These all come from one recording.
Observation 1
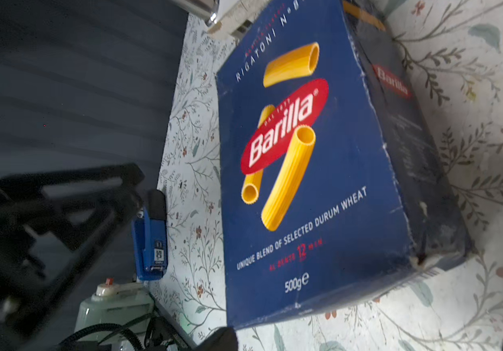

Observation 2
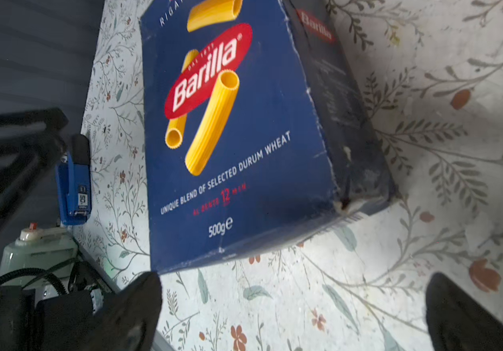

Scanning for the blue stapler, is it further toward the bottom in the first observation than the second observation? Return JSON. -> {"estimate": "yes"}
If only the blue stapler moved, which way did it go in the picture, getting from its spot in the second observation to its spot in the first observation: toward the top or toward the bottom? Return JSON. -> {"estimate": "toward the bottom"}
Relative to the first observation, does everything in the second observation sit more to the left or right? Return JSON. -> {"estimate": "left"}
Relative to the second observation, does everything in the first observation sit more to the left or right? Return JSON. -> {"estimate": "right"}
